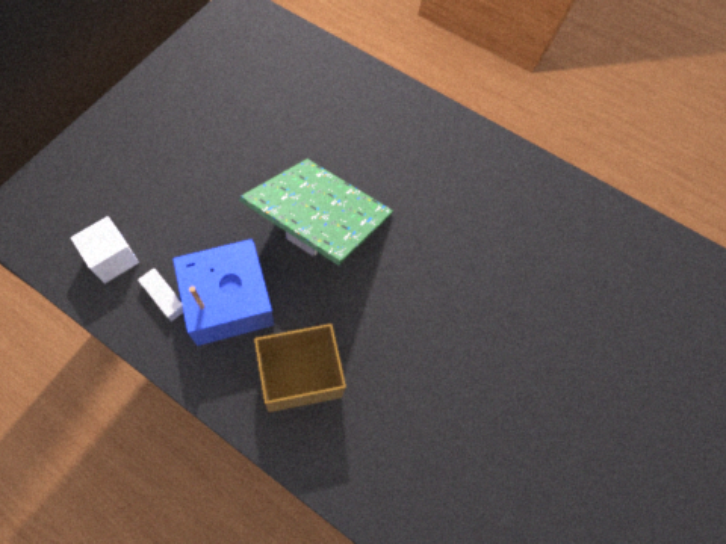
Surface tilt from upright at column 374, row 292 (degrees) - 90°
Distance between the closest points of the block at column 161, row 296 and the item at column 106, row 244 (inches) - 1.3 inches
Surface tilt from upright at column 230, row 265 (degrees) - 90°
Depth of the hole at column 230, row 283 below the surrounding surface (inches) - 0.3 inches
